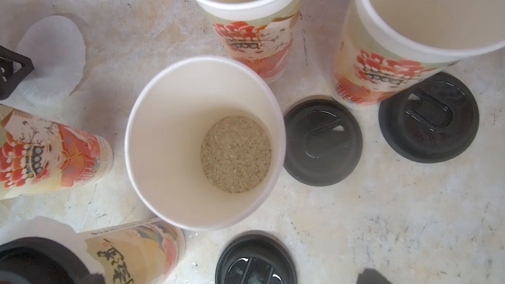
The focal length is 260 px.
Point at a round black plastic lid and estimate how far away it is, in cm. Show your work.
Pixel: (255, 270)
Opposite edges: (215, 281), (296, 281)
Apparent size = 296 − 215 = 81 px
Physical size ≈ 8.7 cm
Depth = focal length × physical size / apparent size = 260 × 8.7 / 81 = 27.9 cm
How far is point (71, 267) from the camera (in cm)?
14.3
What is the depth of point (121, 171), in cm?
33.4
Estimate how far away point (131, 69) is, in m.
0.345
